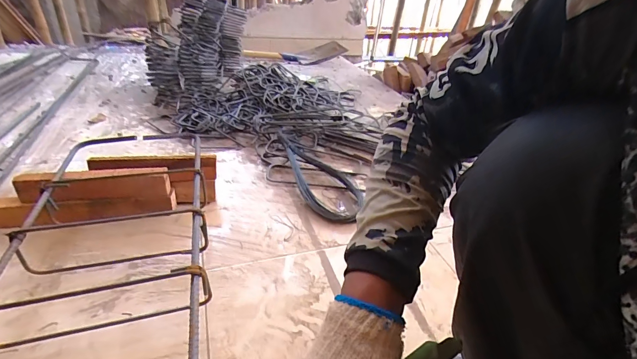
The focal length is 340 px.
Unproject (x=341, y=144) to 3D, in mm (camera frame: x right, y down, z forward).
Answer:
(78, -121, 1170)

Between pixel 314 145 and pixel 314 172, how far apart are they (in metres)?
0.170

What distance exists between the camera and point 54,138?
107.8 cm

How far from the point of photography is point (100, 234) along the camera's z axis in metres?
0.733

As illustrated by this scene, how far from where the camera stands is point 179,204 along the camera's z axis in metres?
0.847

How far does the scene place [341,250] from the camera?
754 mm

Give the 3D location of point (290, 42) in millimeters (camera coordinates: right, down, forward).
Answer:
(-198, -966, 2392)

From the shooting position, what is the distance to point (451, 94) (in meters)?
0.320

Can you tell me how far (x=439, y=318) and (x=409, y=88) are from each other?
5.945 feet

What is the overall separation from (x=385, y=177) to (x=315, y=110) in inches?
39.20

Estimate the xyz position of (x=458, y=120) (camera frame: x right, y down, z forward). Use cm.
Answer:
(13.0, -5.5, 31.5)

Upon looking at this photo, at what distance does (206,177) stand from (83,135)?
0.583m

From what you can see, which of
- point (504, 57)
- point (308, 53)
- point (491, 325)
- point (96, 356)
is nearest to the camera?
point (504, 57)

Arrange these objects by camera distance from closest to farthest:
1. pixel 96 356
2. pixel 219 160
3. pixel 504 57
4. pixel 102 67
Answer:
1. pixel 504 57
2. pixel 96 356
3. pixel 219 160
4. pixel 102 67

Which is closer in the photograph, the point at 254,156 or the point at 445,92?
the point at 445,92

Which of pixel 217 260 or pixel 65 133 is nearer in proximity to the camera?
pixel 217 260

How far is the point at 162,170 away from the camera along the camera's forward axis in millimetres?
742

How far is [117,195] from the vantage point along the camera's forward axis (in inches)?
29.93

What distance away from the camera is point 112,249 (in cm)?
70.9

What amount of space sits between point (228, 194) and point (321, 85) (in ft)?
3.567

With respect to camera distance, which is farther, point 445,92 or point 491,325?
point 445,92

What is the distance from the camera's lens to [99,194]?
74.7cm

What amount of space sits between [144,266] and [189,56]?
0.997 metres
